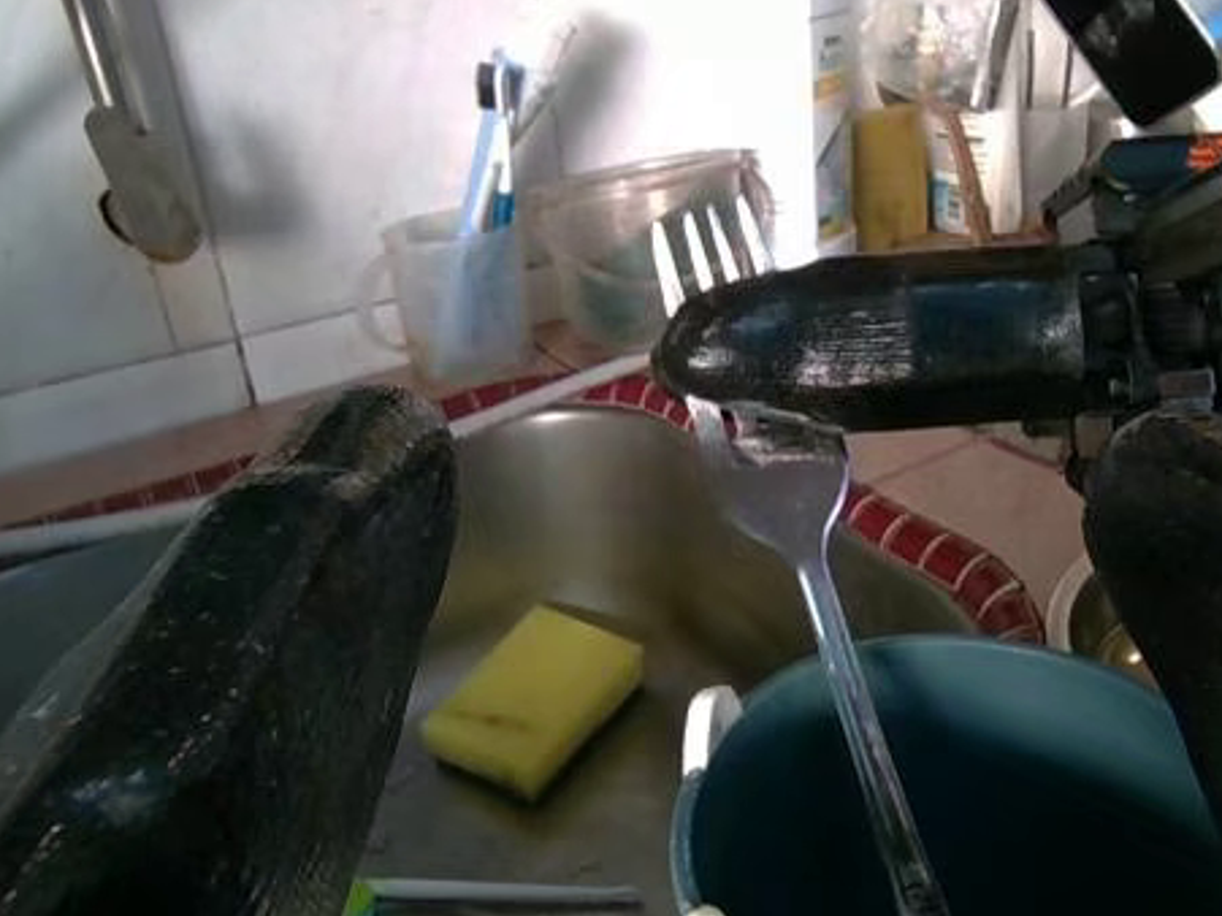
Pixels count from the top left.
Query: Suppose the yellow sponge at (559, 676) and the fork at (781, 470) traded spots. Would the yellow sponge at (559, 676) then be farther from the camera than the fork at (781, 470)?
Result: no
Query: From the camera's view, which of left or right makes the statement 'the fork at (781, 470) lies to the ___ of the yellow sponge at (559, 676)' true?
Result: right
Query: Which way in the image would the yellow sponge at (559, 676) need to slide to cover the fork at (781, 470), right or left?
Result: right
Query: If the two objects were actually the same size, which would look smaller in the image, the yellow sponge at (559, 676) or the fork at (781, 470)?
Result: the yellow sponge
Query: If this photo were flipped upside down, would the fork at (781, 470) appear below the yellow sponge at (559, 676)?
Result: yes
